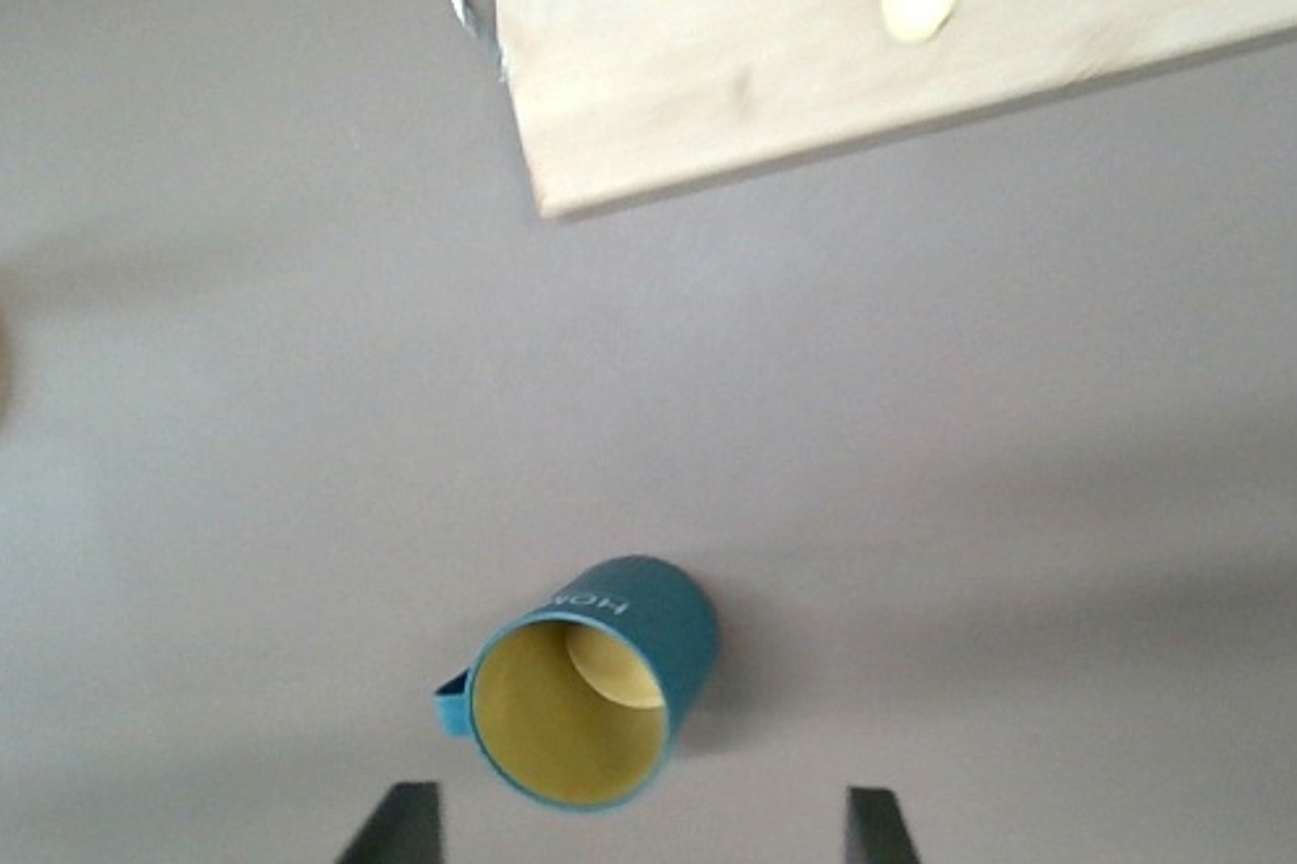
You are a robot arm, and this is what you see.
<question>How wide is the cup @ [573, 702], for grasping purposes in m?</question>
<answer>around 0.114 metres</answer>
<question>How far is it from the cutting board @ [691, 32] over to the cup @ [573, 702] in m?</question>
<answer>around 0.290 metres</answer>
